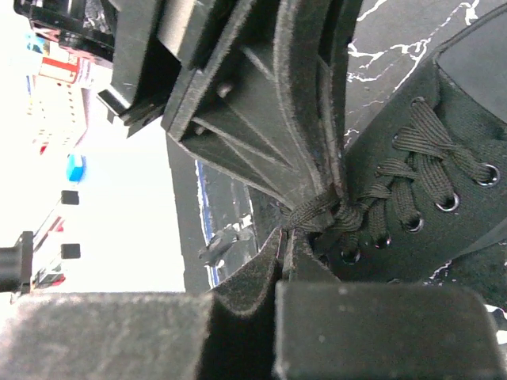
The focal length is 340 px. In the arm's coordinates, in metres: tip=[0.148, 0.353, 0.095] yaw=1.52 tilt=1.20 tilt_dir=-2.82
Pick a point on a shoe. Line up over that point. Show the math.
Shoe: pixel (488, 138)
Going straight down, the gripper lands at: (382, 239)
Error right in the image ≈ 0.075 m
Error up in the image ≈ 0.034 m
Image right, in the arm's axes = (cos(yaw), sin(yaw)) = (cos(1.52), sin(1.52)) = (0.051, 0.999)
Image up, in the arm's axes = (-sin(yaw), cos(yaw)) = (-0.999, 0.051)
Move = error right × image right + error up × image up = 0.075 × (0.051, 0.999) + 0.034 × (-0.999, 0.051) = (-0.030, 0.077) m
Goal = tip + move = (0.148, 0.353) + (-0.030, 0.077) = (0.118, 0.430) m
Distance to move = √((-0.030)² + 0.077²) = 0.083 m
Lined up to begin with (within 0.02 m)? 0.083 ≥ 0.02, so no
